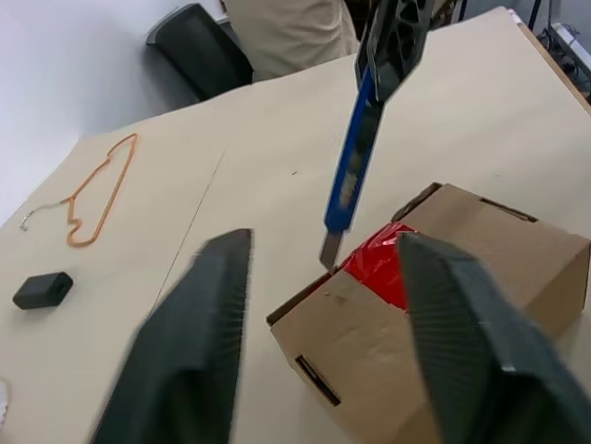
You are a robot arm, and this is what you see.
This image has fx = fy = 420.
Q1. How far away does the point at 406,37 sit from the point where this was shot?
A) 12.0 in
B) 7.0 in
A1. B)

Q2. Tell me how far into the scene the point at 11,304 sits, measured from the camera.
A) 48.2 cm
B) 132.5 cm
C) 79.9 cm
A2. A)

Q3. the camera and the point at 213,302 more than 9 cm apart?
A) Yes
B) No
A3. B)

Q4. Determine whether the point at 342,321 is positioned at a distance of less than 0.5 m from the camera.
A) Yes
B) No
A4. A)

